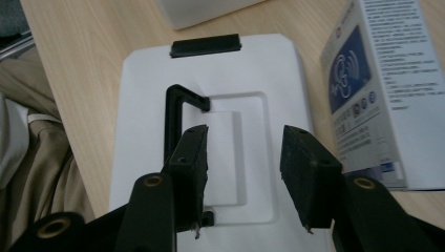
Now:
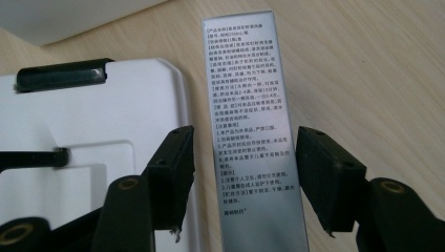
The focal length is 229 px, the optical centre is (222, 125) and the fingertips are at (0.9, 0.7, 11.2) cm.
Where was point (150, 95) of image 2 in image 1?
[278, 59]
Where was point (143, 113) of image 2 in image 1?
[272, 73]
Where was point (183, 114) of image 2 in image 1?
[303, 76]
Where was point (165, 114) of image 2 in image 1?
[290, 74]
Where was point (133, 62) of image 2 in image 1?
[262, 35]
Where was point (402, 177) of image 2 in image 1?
out of view
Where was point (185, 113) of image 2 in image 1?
[304, 76]
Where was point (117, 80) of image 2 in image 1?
[249, 48]
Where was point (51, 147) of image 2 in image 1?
[202, 94]
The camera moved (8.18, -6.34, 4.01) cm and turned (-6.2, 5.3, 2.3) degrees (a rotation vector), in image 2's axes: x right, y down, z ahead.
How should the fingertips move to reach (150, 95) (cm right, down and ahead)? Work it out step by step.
In image 1: (278, 59)
Lens distortion: small
Corrected for the turn = (278, 59) rotated by (6.2, -5.3, -2.3) degrees = (254, 31)
Shift in x = 254 - 150 = 104 px
Pixels from centre = 254 - 222 = 32 px
Depth = (focal length × move right - pixels from centre × move ahead) / shift = (229 × 8.18 - 32 × 4.01) / 104 = (1873.22 - 128.32) / 104 = 1744.9 / 104 = 16.8 cm
Right of the camera = (x - centre x) × depth / focal length = (150 - 222) × 16.8 / 229 = -5.3 cm
Down from the camera = (y - centre y) × depth / focal length = (95 - 125) × 16.8 / 229 = -2.2 cm
Offset = (right, down, depth) - fingertips = (-5.3, -2.2, 16.8) - (0.9, 0.7, 11.2) = (-6.2, -2.9, 5.6) cm
Between the fingers? no
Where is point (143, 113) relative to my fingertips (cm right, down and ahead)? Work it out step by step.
In image 1: (272, 73)
Lens distortion: small
Corrected for the turn = (272, 73) rotated by (6.2, -5.3, -2.3) degrees = (249, 46)
Shift in x = 249 - 143 = 106 px
Pixels from centre = 249 - 222 = 27 px
Depth = (focal length × move right - pixels from centre × move ahead) / shift = (229 × 8.18 - 27 × 4.01) / 106 = (1873.22 - 108.27) / 106 = 1764.95 / 106 = 16.7 cm
Right of the camera = (x - centre x) × depth / focal length = (143 - 222) × 16.7 / 229 = -5.8 cm
Down from the camera = (y - centre y) × depth / focal length = (113 - 125) × 16.7 / 229 = -0.9 cm
Offset = (right, down, depth) - fingertips = (-5.8, -0.9, 16.7) - (0.9, 0.7, 11.2) = (-6.7, -1.6, 5.5) cm
Between the fingers? no
